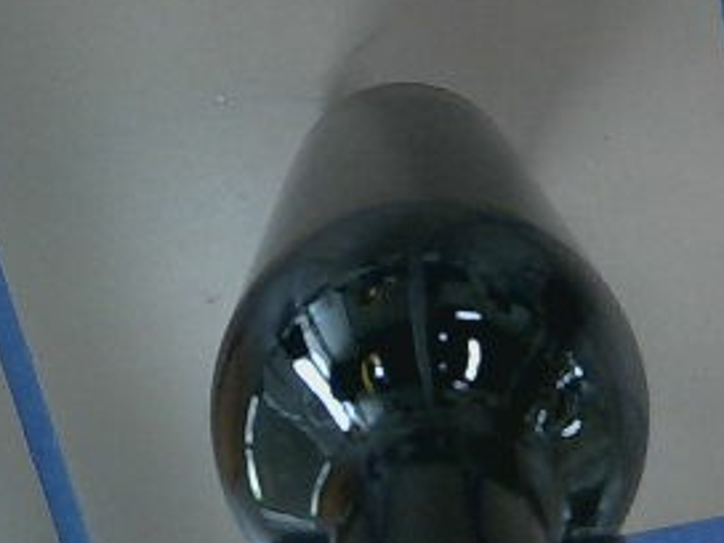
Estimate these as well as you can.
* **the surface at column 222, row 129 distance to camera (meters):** 0.378
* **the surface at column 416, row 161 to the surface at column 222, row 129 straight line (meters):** 0.134
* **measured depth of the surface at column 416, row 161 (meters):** 0.258
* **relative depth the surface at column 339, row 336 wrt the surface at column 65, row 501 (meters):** -0.217
